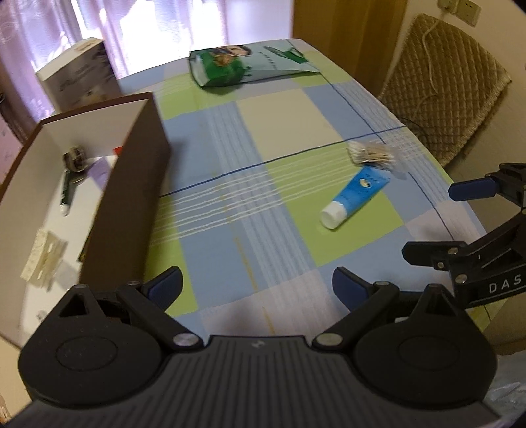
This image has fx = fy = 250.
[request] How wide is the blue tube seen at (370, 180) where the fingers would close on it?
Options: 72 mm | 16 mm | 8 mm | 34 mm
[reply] 34 mm
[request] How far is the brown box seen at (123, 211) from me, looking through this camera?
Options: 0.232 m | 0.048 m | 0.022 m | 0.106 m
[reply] 0.232 m
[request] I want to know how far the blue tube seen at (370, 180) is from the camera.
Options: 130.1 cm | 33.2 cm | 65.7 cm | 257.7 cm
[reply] 33.2 cm
